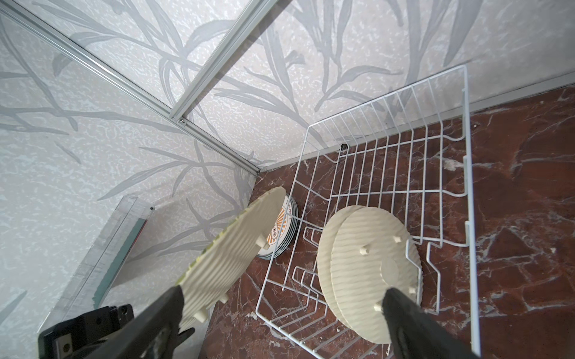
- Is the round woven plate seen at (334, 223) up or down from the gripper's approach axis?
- To aim directly at the round woven plate seen at (334, 223), the end effector must shift, in its own frame, down.
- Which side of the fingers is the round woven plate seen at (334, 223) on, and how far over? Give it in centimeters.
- Best guess: 8.1 cm right.
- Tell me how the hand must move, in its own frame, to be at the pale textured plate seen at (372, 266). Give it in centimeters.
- The gripper should go 12.8 cm right, 14.0 cm down and 14.4 cm forward.
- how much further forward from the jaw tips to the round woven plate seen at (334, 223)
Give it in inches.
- About 7.6 in, forward only.
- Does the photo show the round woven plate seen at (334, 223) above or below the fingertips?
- The round woven plate seen at (334, 223) appears above the fingertips in the photo.
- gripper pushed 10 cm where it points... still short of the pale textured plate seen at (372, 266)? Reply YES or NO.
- YES
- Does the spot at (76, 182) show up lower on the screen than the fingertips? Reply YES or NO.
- NO.
